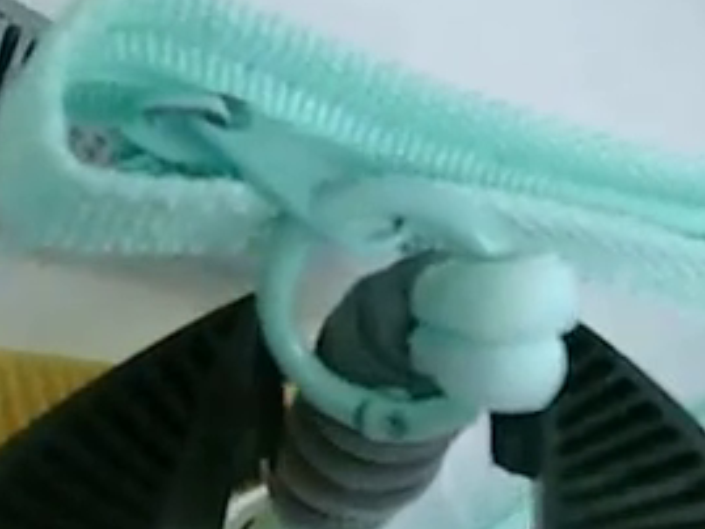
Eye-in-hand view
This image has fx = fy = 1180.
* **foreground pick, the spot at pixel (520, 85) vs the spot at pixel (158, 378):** spot at pixel (158, 378)
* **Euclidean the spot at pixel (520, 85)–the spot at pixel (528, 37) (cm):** 2.3
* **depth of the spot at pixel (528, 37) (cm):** 41.8
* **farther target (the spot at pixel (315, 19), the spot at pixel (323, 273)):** spot at pixel (315, 19)
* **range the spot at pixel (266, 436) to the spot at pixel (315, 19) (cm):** 27.4
